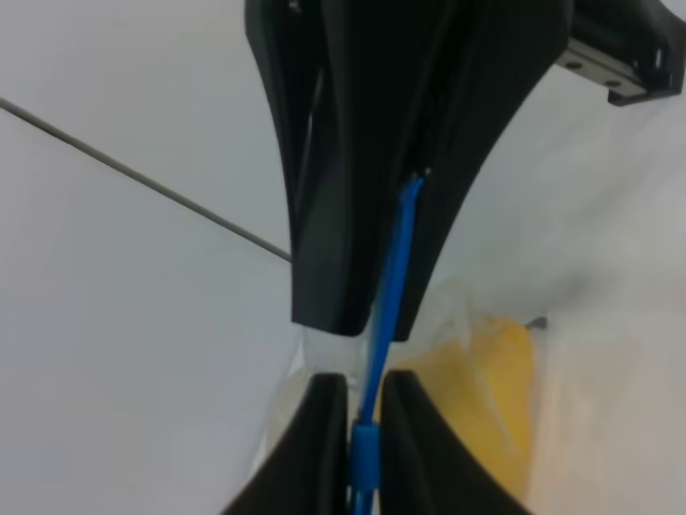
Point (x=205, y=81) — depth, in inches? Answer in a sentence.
The range from the camera to point (x=205, y=81) is 22.6 in.

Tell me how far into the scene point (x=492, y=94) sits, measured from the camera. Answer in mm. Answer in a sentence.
The range from the camera to point (x=492, y=94) is 121 mm.

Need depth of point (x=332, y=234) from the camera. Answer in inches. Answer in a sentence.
In camera coordinates, point (x=332, y=234) has a depth of 4.9 in.

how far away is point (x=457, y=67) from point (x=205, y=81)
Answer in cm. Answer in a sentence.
A straight line from point (x=205, y=81) to point (x=457, y=67) would be 49.2 cm long.

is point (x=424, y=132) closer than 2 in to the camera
Nope.

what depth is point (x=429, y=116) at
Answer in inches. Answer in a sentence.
Along the camera's viewing axis, point (x=429, y=116) is 4.8 in out.

